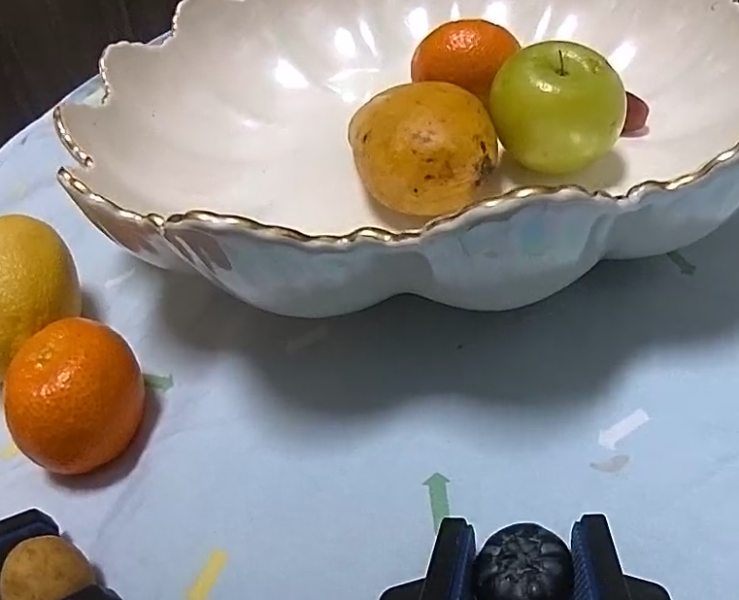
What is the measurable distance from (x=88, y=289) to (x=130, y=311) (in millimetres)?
32

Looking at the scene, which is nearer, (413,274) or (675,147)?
(413,274)

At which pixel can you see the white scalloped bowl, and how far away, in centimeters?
[280, 253], 12.1 centimeters

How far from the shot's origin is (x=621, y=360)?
15.1 cm

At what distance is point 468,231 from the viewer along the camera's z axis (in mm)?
107

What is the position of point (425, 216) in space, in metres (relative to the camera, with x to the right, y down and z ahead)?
(0.018, -0.027, 0.192)

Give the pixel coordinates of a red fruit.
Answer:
(636, 113)

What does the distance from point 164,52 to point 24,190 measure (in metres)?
0.121

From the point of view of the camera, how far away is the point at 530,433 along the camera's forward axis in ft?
0.463

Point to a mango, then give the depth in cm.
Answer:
(422,149), 17.9 cm

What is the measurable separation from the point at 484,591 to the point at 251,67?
0.268 metres

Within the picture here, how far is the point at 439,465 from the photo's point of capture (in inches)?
5.53

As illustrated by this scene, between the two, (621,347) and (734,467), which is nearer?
(734,467)

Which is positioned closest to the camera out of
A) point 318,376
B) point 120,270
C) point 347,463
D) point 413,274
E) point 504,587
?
point 504,587

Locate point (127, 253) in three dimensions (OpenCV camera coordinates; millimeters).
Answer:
(-103, -21, 237)

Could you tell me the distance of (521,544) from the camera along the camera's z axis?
10.8 centimetres

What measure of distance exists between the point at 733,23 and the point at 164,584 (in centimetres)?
28.4

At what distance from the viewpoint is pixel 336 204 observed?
0.219 metres

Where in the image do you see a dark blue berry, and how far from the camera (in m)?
(522,576), 0.103 m

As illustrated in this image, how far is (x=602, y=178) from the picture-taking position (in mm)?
203

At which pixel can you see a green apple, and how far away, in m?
(558, 105), 0.179 m

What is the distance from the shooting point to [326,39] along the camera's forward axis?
1.002ft
